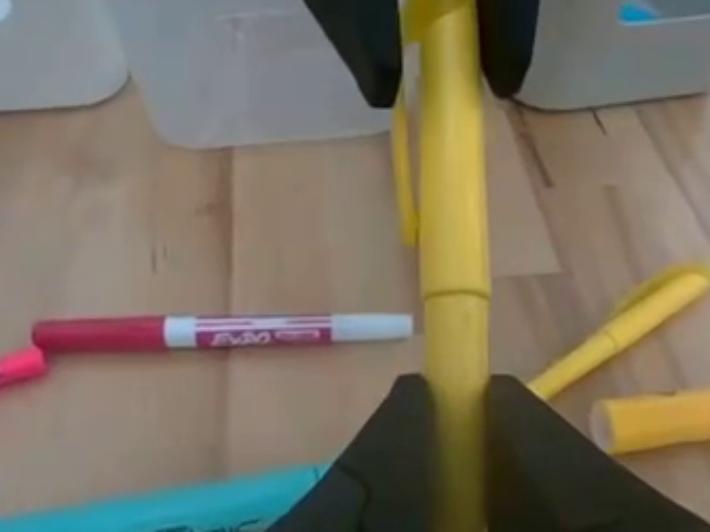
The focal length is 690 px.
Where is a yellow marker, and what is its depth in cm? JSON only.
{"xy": [641, 423], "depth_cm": 22.5}
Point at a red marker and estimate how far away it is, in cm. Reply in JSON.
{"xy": [129, 332], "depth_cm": 24.4}
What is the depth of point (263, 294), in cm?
26.8
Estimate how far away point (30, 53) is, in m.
0.306
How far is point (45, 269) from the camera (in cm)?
27.2
